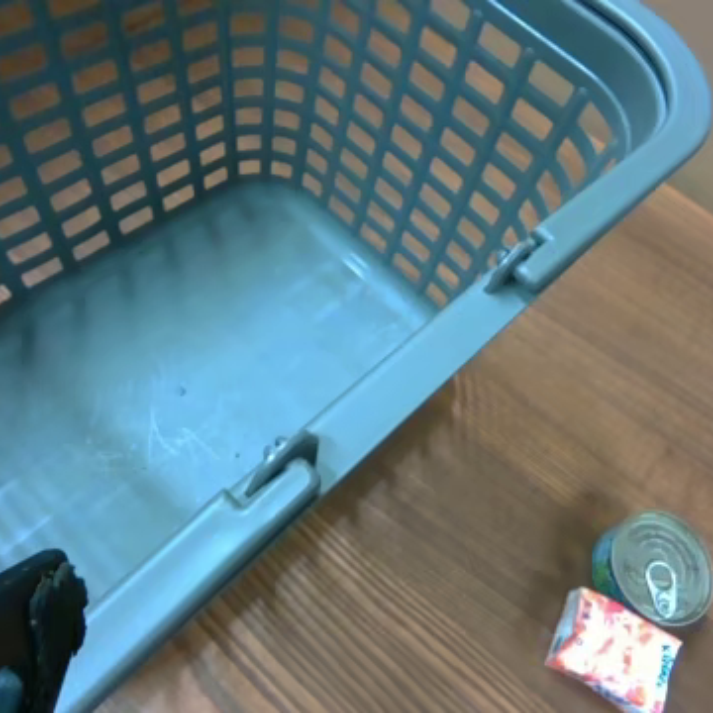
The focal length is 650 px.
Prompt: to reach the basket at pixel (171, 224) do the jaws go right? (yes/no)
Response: no

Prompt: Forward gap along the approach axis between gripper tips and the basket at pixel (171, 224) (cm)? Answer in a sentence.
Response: Depth-wise, along the approach, the basket at pixel (171, 224) lies in front of the fingers by 39.8 cm.

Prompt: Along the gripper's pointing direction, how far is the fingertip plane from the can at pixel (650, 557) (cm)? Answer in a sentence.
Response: The fingertips would draw level with the can at pixel (650, 557) after a forward move of 25.8 cm.

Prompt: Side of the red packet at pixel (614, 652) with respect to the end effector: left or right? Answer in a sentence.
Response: The red packet at pixel (614, 652) lies to the gripper's right.

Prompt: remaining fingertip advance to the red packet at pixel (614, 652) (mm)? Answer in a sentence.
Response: Depth-wise, along the approach, the red packet at pixel (614, 652) lies in front of the fingers by 205 mm.

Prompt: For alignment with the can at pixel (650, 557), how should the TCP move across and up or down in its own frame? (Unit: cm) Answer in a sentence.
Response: To center the can at pixel (650, 557) on the tool axis, the gripper moves 16.7 cm right and 23.8 cm down.

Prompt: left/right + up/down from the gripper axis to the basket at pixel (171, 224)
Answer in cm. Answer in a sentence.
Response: Aligning the claw with the basket at pixel (171, 224) in the gripper's frame takes 17.1 cm left and 4.8 cm down.

